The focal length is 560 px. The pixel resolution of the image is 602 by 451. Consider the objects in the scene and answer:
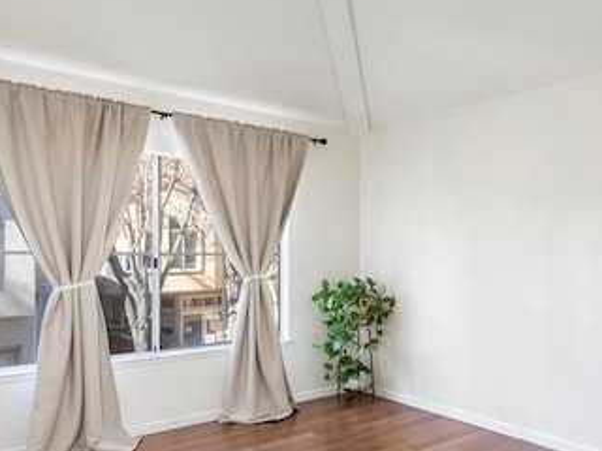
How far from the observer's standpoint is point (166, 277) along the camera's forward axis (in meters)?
4.59

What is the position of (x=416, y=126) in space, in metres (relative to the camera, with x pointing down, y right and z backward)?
(-0.85, 1.02, -4.83)

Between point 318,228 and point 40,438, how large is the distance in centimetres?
260

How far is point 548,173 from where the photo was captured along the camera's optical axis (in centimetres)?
368

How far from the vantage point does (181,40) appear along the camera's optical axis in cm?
387

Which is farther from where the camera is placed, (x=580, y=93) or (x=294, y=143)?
(x=294, y=143)

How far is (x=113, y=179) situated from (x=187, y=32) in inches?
43.8

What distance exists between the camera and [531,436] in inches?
145

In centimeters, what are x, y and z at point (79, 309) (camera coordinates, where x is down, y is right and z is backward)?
(56, -139, -398)

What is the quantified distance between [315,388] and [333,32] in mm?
3048

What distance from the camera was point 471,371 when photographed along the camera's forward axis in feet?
13.9

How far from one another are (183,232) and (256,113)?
1165mm

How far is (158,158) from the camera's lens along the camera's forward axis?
15.0 feet

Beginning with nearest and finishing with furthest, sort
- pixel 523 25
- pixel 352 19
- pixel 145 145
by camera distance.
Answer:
1. pixel 523 25
2. pixel 352 19
3. pixel 145 145

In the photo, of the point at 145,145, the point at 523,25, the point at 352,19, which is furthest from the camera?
the point at 145,145

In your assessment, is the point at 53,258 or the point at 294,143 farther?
the point at 294,143

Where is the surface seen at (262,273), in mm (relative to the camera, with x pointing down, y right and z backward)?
(397, -279, -4708)

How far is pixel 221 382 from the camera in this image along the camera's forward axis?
466 centimetres

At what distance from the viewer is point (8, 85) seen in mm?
3880

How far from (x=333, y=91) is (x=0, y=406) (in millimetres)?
3181

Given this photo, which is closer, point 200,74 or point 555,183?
point 555,183

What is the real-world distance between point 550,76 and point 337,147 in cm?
219

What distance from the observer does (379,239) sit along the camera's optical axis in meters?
5.22
